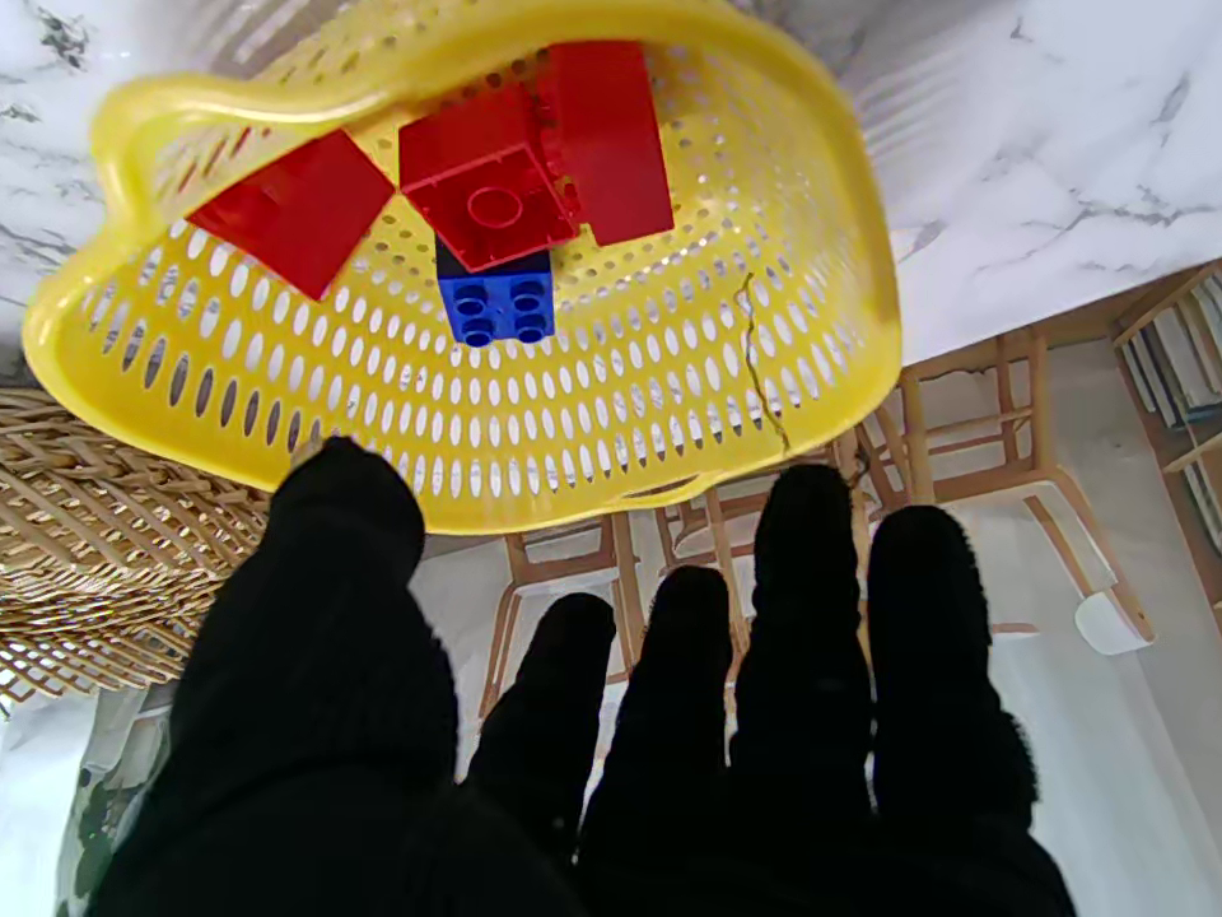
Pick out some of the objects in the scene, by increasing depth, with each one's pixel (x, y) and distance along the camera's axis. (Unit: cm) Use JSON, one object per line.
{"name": "red toy block", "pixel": [303, 214], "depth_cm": 14.1}
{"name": "red toy block", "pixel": [603, 135], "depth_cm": 14.4}
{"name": "red toy block", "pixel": [474, 168], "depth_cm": 15.1}
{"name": "blue toy block", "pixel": [512, 299], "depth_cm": 20.0}
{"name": "yellow plastic basket", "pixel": [758, 330], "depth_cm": 21.9}
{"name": "wooden chair", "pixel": [1029, 473], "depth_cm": 60.2}
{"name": "wooden chair", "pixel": [614, 562], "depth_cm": 68.6}

